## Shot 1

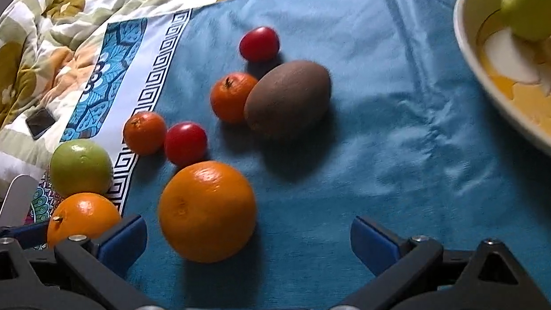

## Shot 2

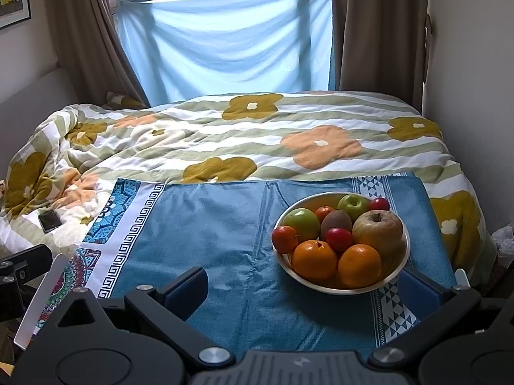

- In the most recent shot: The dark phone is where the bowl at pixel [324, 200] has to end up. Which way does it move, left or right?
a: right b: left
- b: left
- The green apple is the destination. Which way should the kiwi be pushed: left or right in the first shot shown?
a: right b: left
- b: left
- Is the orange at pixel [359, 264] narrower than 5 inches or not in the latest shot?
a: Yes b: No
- a: Yes
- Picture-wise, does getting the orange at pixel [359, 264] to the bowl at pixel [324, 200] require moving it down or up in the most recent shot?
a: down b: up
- b: up
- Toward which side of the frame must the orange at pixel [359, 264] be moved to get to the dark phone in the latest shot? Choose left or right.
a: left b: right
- a: left
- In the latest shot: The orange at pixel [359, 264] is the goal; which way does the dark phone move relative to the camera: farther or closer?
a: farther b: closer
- b: closer
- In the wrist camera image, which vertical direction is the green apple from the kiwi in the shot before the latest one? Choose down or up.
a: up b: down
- b: down
